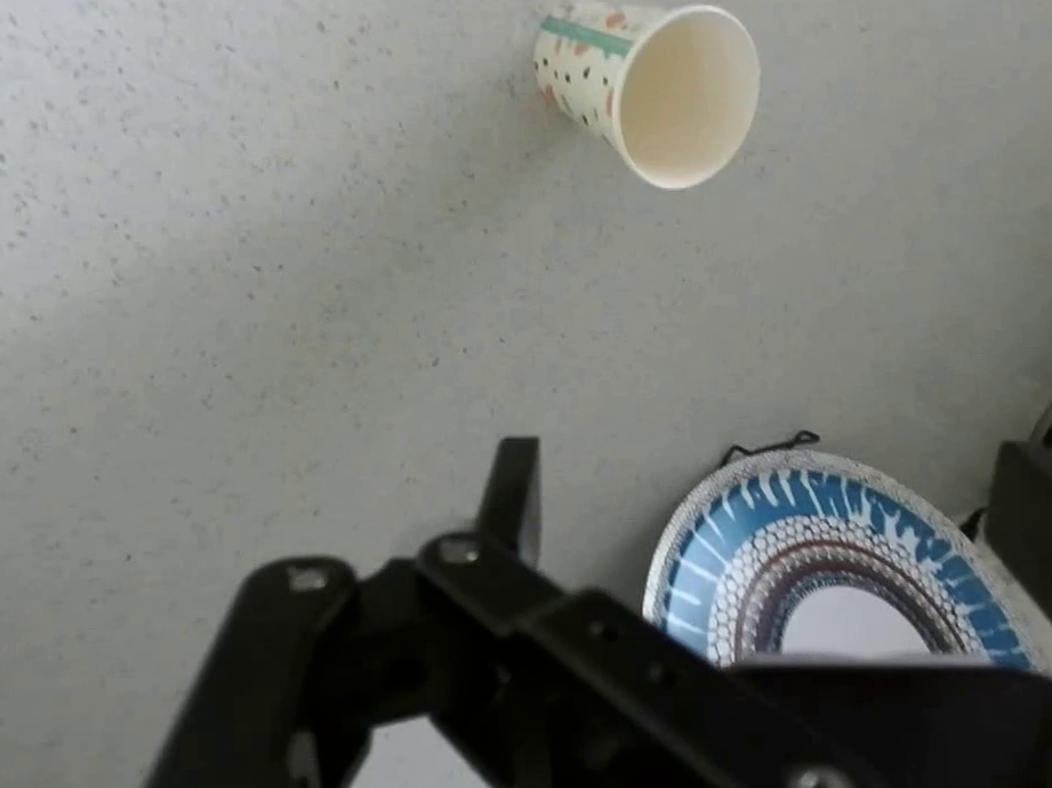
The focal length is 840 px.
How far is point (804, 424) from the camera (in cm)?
79.9
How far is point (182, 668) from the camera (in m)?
0.55
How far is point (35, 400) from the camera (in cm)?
42.2
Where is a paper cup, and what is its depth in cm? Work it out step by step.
Location: (677, 78)
Edges: (543, 93), (758, 99)
Size in pixels = √((758 - 543)² + (99 - 93)²) = 215 px
Actual size ≈ 12.1 cm
Depth = focal length · actual size / size in pixels = 840 · 12.1 / 215 = 47.3 cm
